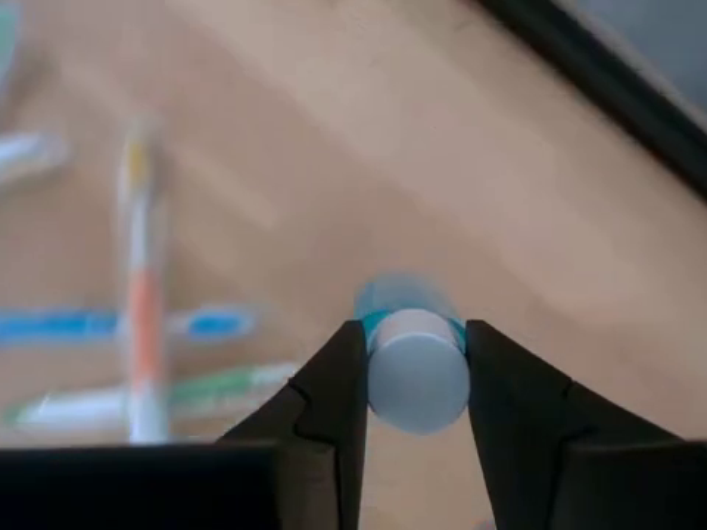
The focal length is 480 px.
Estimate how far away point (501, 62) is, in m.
0.252
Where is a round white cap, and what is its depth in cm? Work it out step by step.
Location: (417, 368)
Opposite edges: (419, 309), (419, 433)
Apparent size = 433 - 309 = 124 px
True size ≈ 2.6 cm
Depth = focal length · true size / apparent size = 480 · 2.6 / 124 = 10.1 cm
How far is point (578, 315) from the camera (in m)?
0.260
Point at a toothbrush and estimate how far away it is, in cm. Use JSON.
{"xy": [149, 418], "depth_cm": 23.5}
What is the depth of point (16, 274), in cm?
22.9
